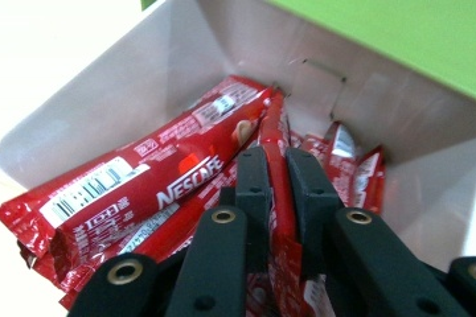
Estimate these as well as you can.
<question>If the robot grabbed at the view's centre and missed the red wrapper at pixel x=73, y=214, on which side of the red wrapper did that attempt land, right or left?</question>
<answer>Right.</answer>
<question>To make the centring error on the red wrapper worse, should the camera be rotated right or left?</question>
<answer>Right.</answer>
